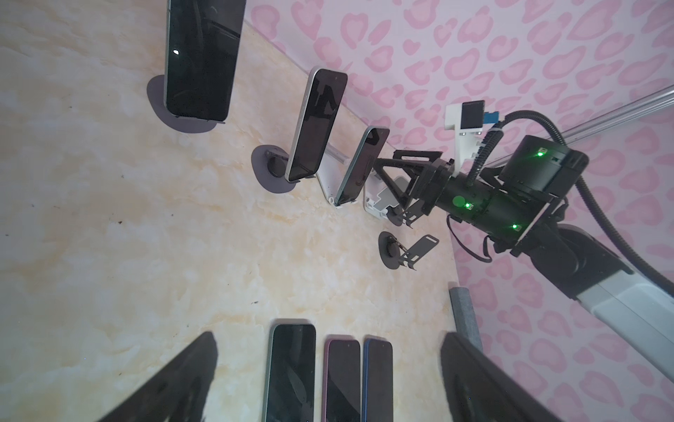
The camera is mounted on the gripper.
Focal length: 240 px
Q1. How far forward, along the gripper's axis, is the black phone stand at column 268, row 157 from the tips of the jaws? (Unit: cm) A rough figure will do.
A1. About 32 centimeters.

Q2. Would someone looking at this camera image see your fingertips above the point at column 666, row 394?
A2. Yes.

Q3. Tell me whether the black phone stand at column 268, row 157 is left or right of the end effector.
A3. Left.

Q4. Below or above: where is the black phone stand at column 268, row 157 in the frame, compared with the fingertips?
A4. Above.

